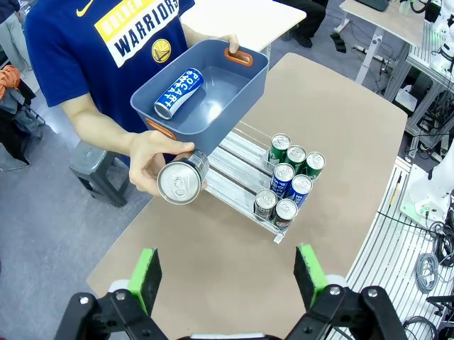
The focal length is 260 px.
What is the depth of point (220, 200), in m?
0.738
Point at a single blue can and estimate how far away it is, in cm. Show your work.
Pixel: (179, 93)
Endpoints: (170, 85), (186, 100)
Apparent size = √((186 − 170)² + (100 − 85)²) = 22 px
Actual size ≈ 4.9 cm
Depth = focal length × actual size ÷ apparent size = 260 × 4.9 ÷ 22 = 57.9 cm
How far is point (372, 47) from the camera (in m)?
1.448
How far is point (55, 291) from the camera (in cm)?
136.2
